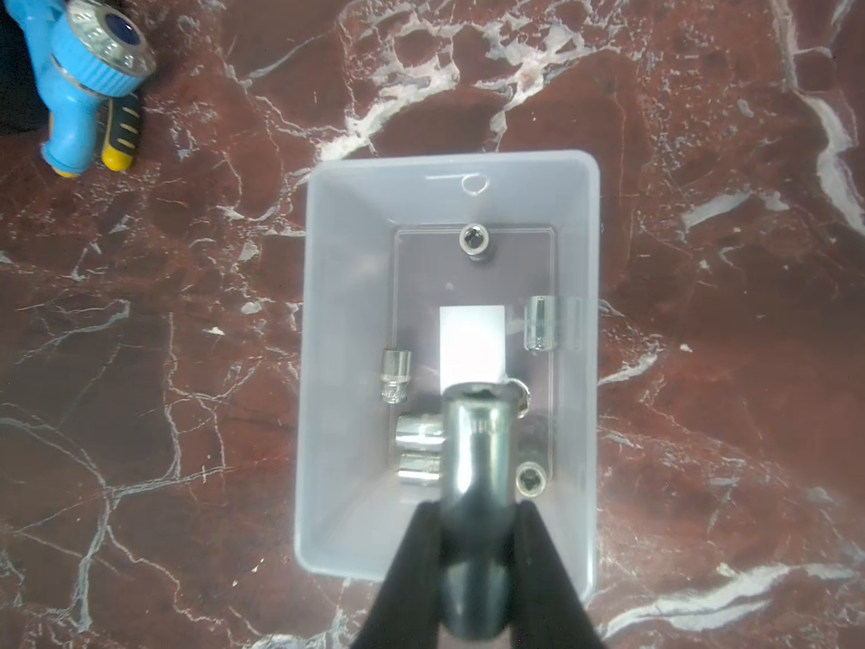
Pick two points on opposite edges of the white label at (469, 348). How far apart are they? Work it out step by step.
True size: about 3.6 cm
Opposite edges: (439, 349), (505, 348)
Size in pixels = sqrt((505 - 439)^2 + (349 - 348)^2) = 66 px
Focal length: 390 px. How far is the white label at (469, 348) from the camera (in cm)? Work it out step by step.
Distance from the camera = focal length * true size / size in pixels = 390 * 3.6 / 66 = 21.3 cm
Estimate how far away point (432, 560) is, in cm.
6.6
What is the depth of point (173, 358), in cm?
23.8
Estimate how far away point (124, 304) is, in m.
0.24
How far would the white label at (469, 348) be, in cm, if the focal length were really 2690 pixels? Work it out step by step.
Distance from the camera = focal length * true size / size in pixels = 2690 * 3.6 / 66 = 146.7 cm
